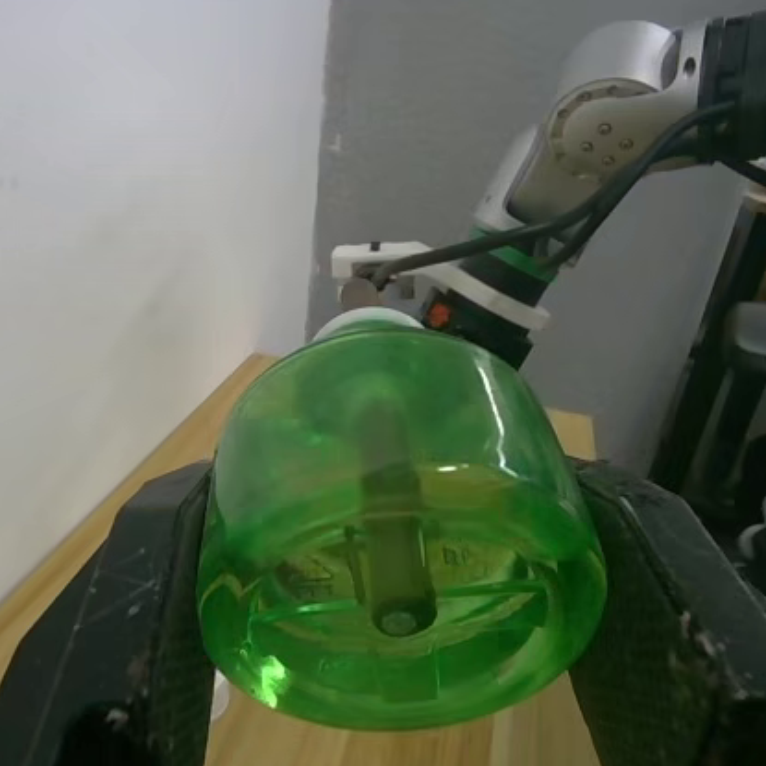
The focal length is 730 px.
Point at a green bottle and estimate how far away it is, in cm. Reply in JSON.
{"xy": [401, 574], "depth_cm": 7.3}
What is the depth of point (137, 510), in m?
0.080
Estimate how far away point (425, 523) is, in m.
0.070
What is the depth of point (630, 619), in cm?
6.9
